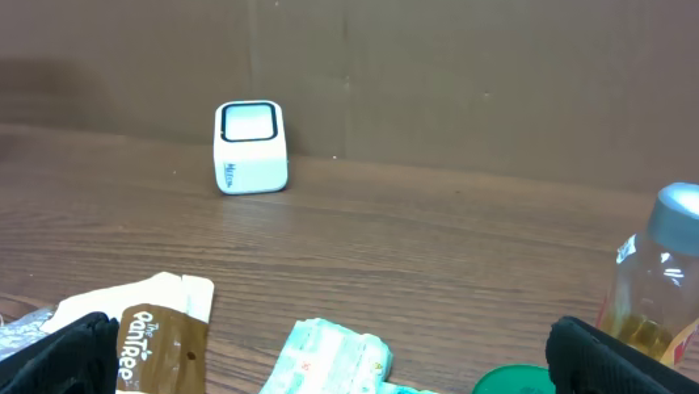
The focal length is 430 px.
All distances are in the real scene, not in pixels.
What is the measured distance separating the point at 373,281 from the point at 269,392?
0.16 m

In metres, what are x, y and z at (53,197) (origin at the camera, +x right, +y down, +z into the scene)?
(-0.374, 0.001, 0.528)

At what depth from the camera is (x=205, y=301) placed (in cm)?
35.2

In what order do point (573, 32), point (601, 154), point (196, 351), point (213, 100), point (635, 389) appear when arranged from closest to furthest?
point (635, 389) → point (196, 351) → point (573, 32) → point (601, 154) → point (213, 100)

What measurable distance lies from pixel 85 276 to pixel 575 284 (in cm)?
45.4

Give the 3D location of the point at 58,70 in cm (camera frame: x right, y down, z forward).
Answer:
(-50.6, -22.0, 71.9)

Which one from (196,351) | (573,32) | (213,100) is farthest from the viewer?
(213,100)

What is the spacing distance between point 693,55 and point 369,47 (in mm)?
377

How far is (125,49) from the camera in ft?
2.19

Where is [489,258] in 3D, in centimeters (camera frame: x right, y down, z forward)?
(14.1, 6.1, 43.0)

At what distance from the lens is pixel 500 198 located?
1.774 ft

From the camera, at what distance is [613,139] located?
53.8cm

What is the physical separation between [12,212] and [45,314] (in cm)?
27.8

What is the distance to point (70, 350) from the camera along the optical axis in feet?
0.26

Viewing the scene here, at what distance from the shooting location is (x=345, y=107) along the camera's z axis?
61.3cm

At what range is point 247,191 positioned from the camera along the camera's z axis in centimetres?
53.6

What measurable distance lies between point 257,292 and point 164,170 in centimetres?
32.0

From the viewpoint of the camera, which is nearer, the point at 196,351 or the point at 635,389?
the point at 635,389

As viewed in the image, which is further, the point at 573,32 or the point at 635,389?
the point at 573,32

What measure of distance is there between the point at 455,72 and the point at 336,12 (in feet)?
0.58

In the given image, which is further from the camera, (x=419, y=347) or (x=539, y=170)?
(x=539, y=170)

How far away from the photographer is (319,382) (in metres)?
0.27

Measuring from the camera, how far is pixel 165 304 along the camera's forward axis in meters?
0.32
